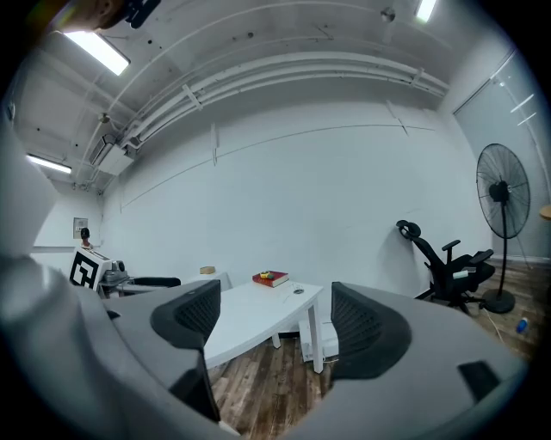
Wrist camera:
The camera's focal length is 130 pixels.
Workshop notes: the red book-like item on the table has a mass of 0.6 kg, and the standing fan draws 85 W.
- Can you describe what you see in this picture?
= Between two grey gripper fingers is a white table with a red book-like item on it, in a white-walled room with a wooden-look floor, a black office chair and a black standing fan.
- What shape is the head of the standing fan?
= Round
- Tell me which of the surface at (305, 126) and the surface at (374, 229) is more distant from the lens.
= surface at (305, 126)
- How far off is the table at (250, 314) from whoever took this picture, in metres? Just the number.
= 0.55
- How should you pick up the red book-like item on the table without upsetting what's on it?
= Keep it level and lift slowly
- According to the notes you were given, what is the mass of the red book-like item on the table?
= 0.6 kg
